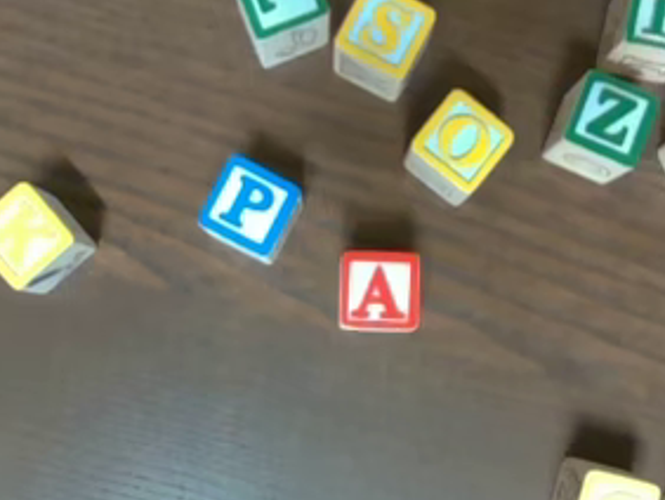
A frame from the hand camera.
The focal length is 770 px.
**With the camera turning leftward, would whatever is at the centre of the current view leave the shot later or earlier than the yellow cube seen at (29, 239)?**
Earlier.

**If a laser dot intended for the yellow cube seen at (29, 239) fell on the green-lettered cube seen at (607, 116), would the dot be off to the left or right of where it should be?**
Right.

